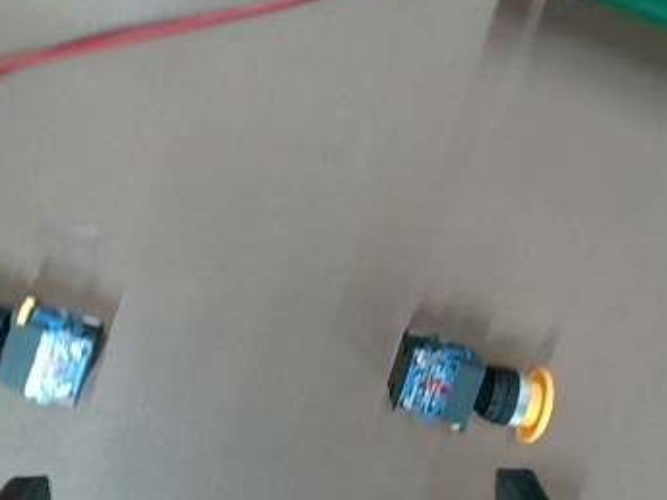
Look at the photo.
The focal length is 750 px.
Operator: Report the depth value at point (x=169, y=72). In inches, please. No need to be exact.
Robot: Approximately 14 inches.
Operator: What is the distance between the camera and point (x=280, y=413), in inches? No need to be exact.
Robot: The camera is 16 inches from point (x=280, y=413).
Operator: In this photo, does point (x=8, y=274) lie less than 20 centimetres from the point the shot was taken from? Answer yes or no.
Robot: no
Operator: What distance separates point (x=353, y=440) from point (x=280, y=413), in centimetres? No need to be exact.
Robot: Approximately 4 centimetres.
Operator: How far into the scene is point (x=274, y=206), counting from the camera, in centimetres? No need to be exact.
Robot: Roughly 37 centimetres.
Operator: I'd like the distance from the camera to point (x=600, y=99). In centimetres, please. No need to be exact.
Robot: I'd estimate 37 centimetres.
